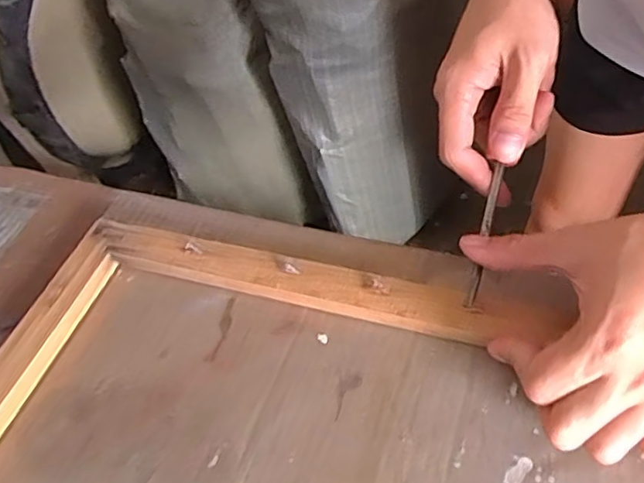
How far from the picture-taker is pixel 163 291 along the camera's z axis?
1.228 ft

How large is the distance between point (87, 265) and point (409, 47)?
0.647 meters

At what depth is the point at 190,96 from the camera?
1.036m

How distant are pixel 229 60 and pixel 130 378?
0.730m

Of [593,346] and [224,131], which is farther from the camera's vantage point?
[224,131]

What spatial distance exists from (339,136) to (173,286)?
1.991 ft

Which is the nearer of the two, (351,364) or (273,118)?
(351,364)

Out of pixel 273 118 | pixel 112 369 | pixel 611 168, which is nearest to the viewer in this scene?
pixel 112 369

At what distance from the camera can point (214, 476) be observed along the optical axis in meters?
0.303

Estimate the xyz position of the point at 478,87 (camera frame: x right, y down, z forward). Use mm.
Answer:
(93, -91, 322)

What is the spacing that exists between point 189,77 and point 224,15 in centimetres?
11.8

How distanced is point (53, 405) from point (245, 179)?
2.819ft

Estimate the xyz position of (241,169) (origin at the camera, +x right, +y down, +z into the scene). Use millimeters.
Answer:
(-150, -146, 1154)

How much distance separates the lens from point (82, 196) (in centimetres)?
43.6

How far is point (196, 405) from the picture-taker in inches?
12.88

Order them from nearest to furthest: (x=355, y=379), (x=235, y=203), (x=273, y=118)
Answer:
(x=355, y=379) → (x=273, y=118) → (x=235, y=203)

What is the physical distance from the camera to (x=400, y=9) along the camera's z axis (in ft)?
2.684

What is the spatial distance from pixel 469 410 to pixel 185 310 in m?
0.176

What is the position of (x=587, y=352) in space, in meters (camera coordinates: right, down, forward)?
(0.117, 0.049, 0.239)

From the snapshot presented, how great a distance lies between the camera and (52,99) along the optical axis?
44.78 inches

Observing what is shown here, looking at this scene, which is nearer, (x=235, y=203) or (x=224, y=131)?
(x=224, y=131)

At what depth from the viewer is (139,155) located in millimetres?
1344

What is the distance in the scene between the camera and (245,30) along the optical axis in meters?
0.955
